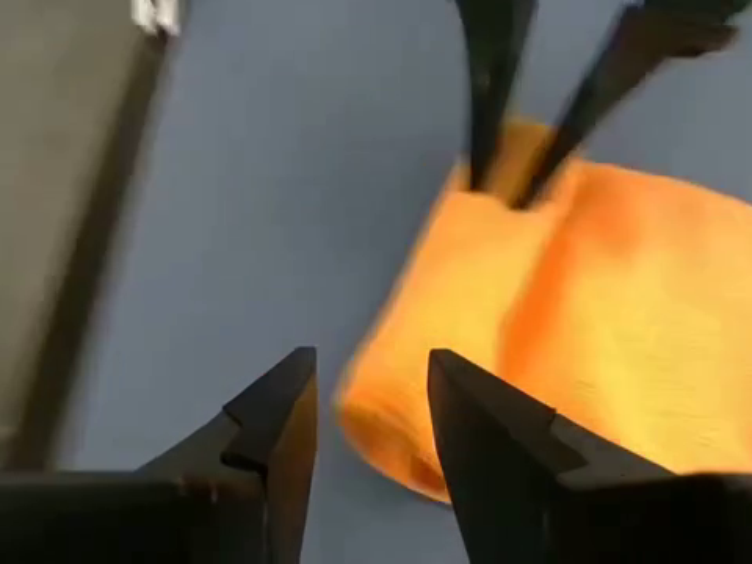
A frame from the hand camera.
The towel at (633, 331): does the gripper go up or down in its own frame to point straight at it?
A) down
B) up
A
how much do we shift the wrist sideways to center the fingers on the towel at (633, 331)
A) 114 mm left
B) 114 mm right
B
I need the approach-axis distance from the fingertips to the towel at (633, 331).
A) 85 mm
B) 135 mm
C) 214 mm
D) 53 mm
A
